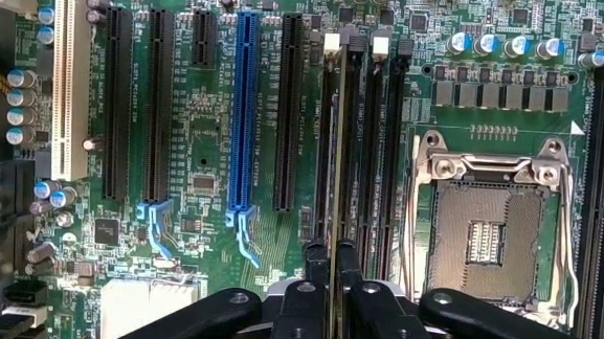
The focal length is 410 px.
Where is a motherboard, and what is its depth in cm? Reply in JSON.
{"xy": [201, 158], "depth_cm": 19.9}
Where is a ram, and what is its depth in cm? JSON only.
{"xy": [333, 145], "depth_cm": 19.2}
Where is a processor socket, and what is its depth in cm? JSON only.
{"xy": [492, 235], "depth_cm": 19.2}
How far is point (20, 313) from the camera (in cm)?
19.8
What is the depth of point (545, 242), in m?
0.192
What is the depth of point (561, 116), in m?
0.189
